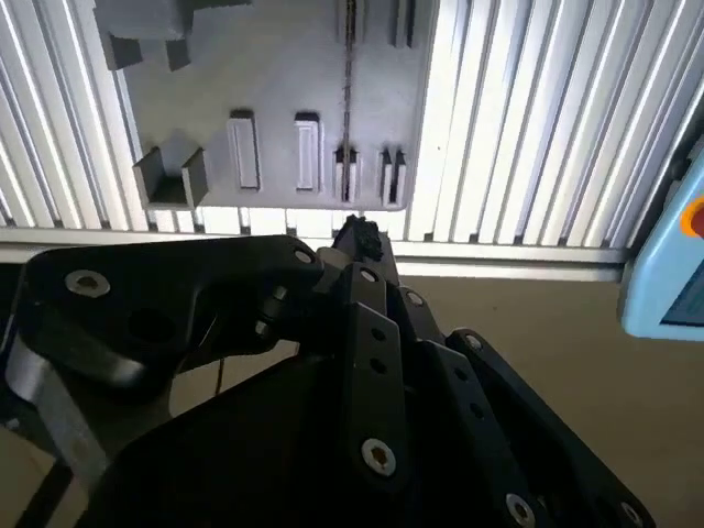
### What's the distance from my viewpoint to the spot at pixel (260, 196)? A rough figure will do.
Approximately 34 cm

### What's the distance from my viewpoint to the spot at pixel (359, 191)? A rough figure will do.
Approximately 34 cm

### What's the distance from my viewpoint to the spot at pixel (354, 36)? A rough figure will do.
Approximately 28 cm

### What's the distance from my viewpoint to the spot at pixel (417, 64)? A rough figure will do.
Approximately 29 cm

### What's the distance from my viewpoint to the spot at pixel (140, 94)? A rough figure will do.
Approximately 30 cm

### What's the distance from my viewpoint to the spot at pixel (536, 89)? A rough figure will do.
Approximately 31 cm

